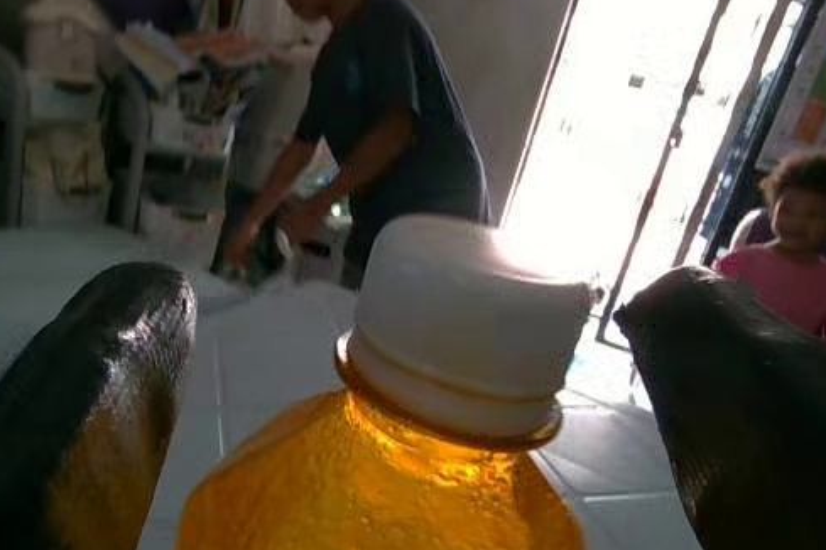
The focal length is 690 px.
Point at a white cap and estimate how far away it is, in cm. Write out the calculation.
Position in the image: (468, 323)
Endpoints: (359, 289), (568, 366)
Size in pixels = √((568 - 359)² + (366 - 289)²) = 223 px
Physical size ≈ 2.5 cm
Distance from the camera = focal length · physical size / size in pixels = 690 · 2.5 / 223 = 7.7 cm
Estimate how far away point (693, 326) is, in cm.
8.4
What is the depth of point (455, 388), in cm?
7.3
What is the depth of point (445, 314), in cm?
7.4
